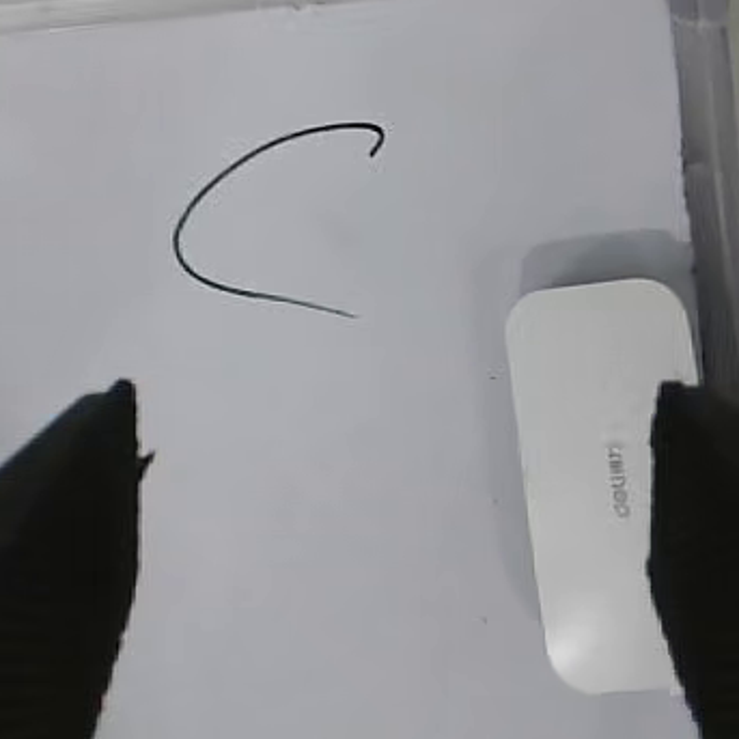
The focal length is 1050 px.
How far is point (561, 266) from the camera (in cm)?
38.4
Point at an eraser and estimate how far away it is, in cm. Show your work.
Pixel: (606, 481)
Opposite edges: (599, 281), (610, 693)
Size in pixels = √((610 - 599)² + (693 - 281)²) = 412 px
True size ≈ 13.3 cm
Distance from the camera = focal length · true size / size in pixels = 1050 · 13.3 / 412 = 33.9 cm
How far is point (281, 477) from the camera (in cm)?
39.5
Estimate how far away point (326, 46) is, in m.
0.406
